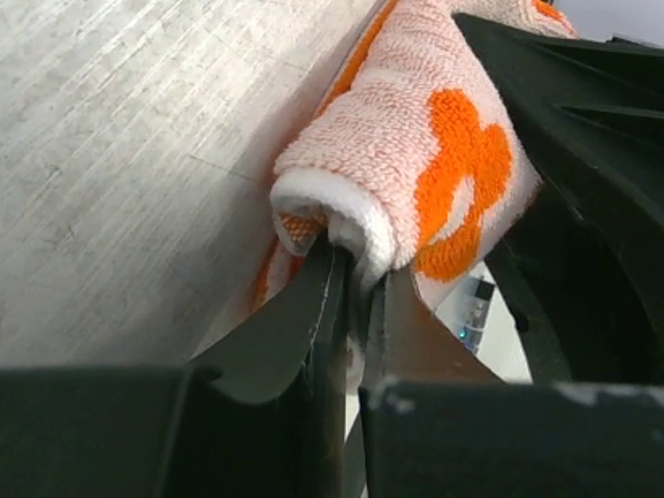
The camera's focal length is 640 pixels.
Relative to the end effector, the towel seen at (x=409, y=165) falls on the right.
